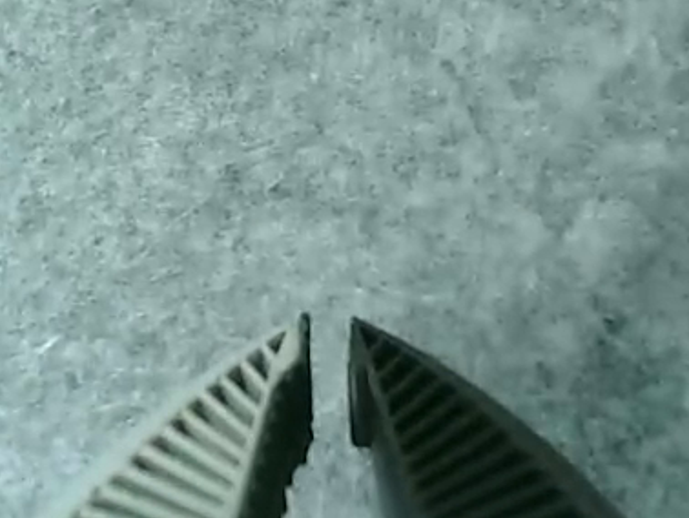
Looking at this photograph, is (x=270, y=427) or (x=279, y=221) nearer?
(x=270, y=427)

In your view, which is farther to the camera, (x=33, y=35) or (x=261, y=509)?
(x=33, y=35)

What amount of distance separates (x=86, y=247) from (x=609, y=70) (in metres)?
0.12

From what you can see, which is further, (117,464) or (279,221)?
(279,221)

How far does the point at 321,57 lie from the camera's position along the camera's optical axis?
18.5 centimetres

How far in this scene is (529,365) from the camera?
16.4cm

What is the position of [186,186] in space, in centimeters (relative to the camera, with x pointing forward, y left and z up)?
(18.6, 3.5, 1.6)

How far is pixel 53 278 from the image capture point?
0.616 ft

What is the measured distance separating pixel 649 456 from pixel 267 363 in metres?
0.08

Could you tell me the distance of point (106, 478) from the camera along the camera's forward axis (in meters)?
0.10

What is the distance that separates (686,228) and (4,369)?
0.15 metres

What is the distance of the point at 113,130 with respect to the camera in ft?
0.63

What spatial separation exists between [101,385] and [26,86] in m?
0.07

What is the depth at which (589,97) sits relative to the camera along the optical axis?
172mm

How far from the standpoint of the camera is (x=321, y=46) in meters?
0.19

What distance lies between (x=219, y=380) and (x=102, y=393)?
0.07m

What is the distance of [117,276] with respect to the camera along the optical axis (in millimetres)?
185

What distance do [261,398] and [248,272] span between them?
69mm

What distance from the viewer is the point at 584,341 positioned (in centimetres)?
16.3

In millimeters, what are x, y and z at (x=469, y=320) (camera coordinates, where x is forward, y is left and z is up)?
(168, -26, -13)

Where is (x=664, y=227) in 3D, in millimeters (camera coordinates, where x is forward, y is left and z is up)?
(164, -65, 6)
